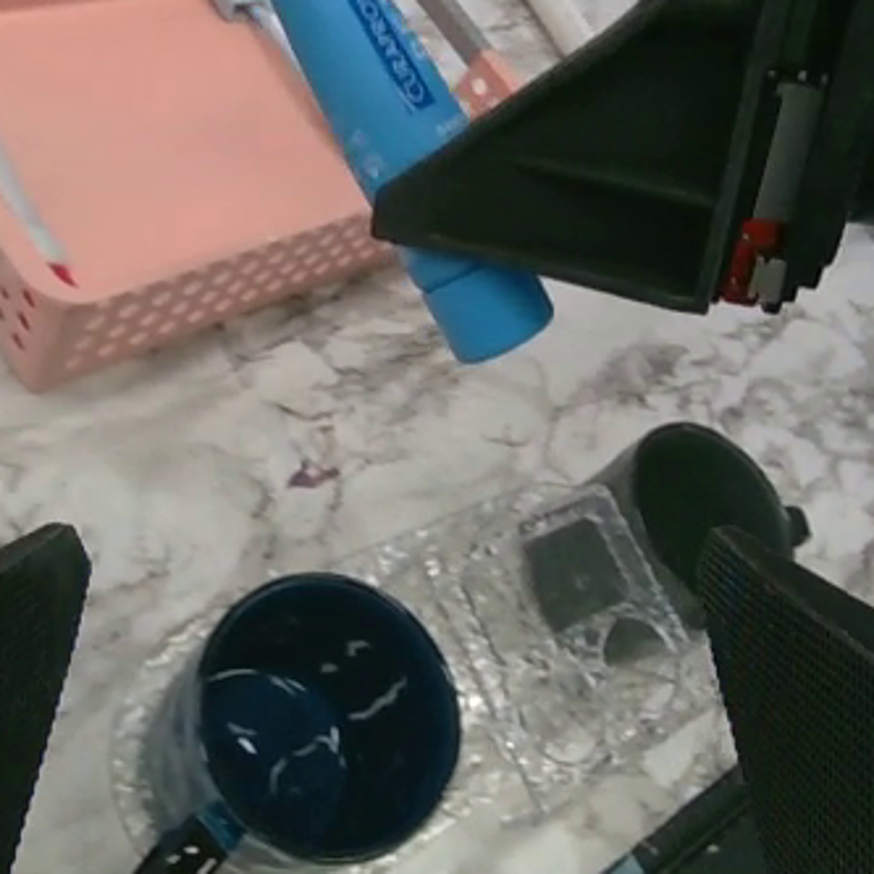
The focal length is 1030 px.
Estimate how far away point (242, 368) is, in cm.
47.0
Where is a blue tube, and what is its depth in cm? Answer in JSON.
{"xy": [389, 106], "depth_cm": 23.9}
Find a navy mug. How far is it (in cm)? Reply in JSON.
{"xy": [303, 746], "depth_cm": 38.8}
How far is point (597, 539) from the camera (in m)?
0.453
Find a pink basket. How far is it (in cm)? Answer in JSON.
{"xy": [156, 129], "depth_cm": 50.9}
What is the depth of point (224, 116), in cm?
53.7
